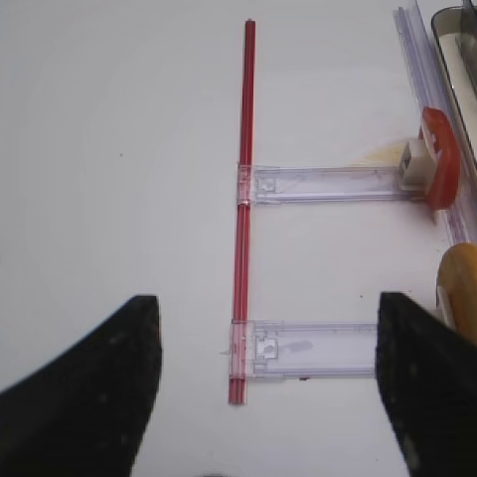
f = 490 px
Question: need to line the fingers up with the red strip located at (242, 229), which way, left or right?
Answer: left

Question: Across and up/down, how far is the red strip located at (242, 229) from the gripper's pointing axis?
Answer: left 1.6 centimeters and down 8.2 centimeters

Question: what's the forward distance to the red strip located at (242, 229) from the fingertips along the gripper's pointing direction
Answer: 25.4 centimeters

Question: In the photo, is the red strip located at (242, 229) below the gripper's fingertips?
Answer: no

